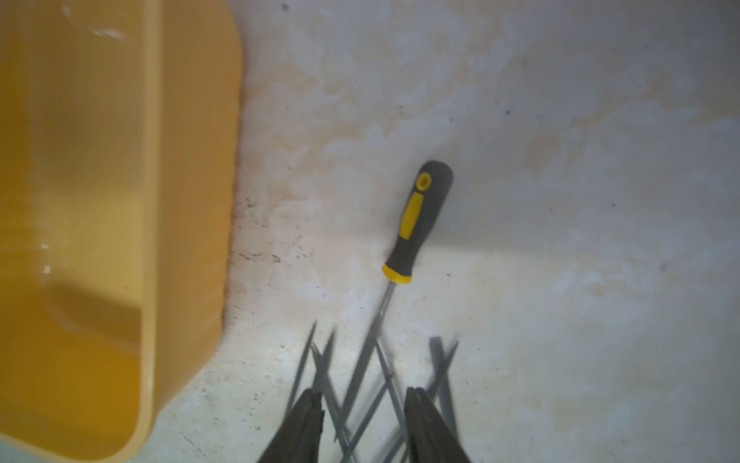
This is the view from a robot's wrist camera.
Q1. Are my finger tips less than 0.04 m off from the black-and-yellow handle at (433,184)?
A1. No.

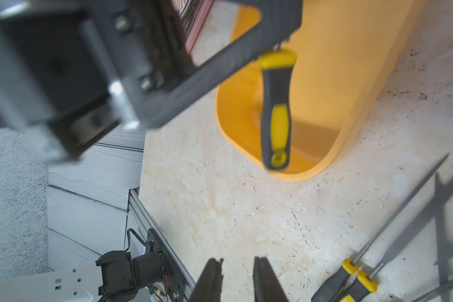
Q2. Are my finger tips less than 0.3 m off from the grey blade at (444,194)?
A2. Yes.

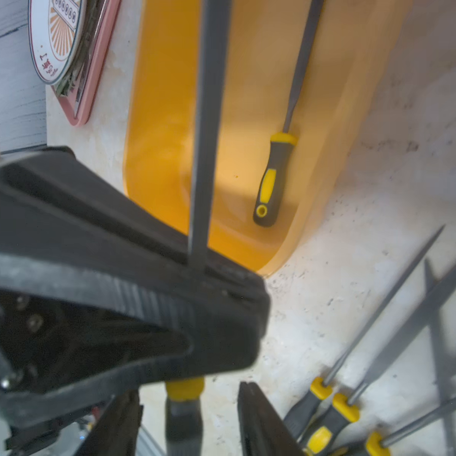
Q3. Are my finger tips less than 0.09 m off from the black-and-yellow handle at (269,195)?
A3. No.

